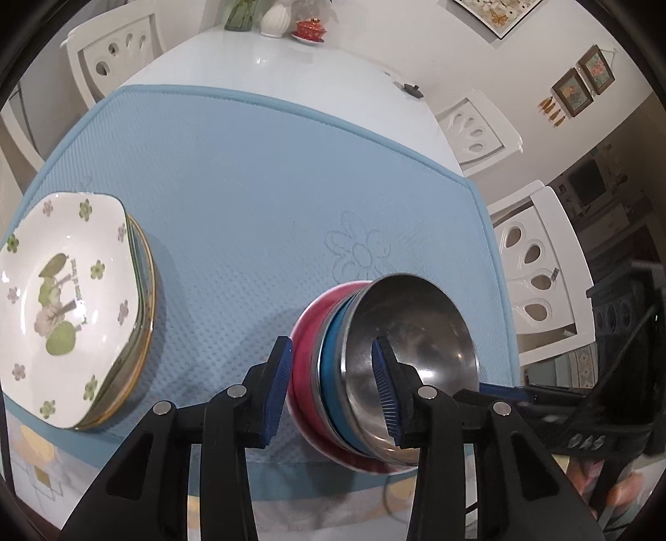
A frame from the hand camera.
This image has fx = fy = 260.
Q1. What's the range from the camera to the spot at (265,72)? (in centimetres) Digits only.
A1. 39.1

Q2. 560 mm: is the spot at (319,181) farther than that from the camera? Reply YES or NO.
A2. NO

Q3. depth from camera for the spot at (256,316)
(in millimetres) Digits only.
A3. 205

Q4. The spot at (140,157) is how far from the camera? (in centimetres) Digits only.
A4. 20.9

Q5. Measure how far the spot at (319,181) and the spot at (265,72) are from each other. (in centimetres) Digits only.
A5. 34.7

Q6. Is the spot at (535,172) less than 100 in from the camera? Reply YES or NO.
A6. YES

